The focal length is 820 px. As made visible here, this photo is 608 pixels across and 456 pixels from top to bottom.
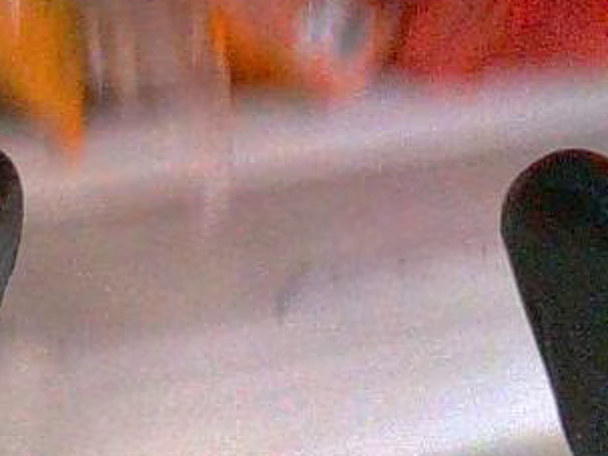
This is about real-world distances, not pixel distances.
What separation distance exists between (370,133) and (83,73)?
115 millimetres

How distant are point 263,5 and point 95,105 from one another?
7.4 cm

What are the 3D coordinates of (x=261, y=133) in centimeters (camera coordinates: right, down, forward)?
(-1.7, -3.7, 31.6)

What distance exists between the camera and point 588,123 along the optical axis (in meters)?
0.349

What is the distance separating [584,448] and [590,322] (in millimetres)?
14

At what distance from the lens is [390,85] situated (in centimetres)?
32.7

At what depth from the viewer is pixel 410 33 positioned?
322mm

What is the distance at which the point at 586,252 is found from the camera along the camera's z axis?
3.55 inches

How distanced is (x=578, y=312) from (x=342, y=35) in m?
0.223

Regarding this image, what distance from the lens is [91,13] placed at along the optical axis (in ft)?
0.919

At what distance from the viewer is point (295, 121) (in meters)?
0.319

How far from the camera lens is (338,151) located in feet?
1.059

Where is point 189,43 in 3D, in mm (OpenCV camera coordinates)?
(-43, -69, 295)

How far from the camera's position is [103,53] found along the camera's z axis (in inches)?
11.35

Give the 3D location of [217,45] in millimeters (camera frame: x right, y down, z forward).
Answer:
(-32, -69, 298)

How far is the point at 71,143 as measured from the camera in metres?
0.299
